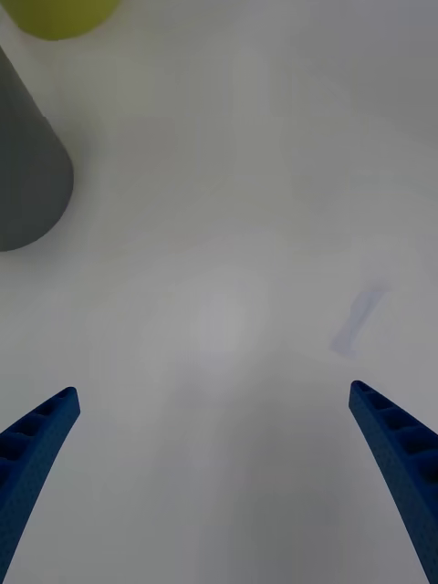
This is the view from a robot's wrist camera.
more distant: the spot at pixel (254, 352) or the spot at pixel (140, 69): The spot at pixel (140, 69)
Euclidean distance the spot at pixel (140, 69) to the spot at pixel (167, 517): 49.4 cm
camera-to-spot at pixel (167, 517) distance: 34.2 cm
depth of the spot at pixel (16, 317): 38.1 cm
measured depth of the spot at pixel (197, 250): 38.5 cm
